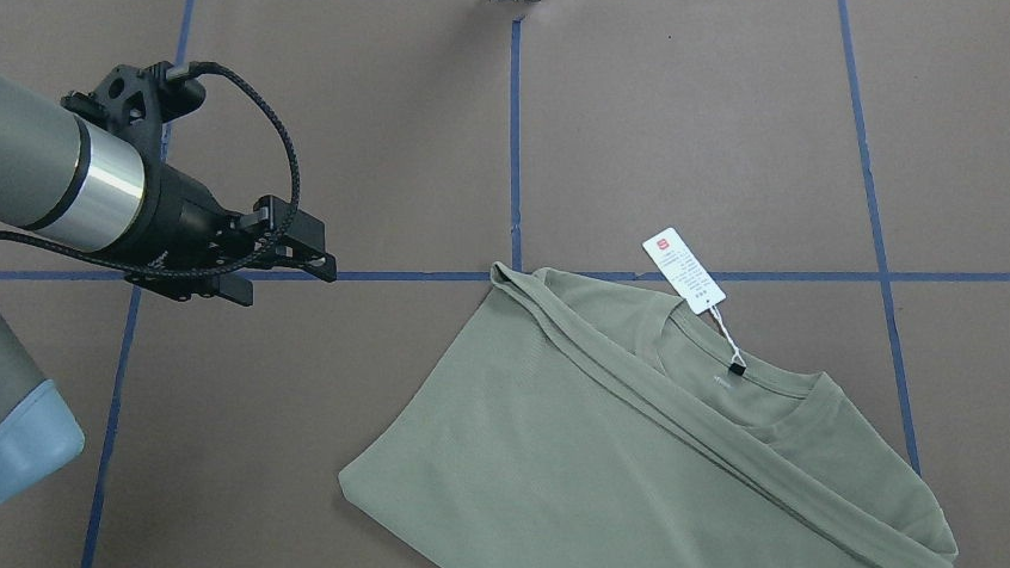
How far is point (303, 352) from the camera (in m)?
0.86
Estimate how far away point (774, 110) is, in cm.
97.9
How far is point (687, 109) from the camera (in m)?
0.98
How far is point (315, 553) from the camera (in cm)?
79.3
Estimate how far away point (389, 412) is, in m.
0.85
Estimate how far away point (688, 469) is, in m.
0.82
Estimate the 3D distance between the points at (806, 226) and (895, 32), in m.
0.31
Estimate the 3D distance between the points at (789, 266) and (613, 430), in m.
0.27
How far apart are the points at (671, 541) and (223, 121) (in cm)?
68.9
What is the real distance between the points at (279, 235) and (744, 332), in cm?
50.1
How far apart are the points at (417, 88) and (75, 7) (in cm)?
44.2
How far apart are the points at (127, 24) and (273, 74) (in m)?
0.20
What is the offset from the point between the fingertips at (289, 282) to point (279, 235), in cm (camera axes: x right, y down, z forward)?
2.6, -2.0, -11.0
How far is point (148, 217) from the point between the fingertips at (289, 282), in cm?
17.2
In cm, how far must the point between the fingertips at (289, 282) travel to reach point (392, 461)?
20.6
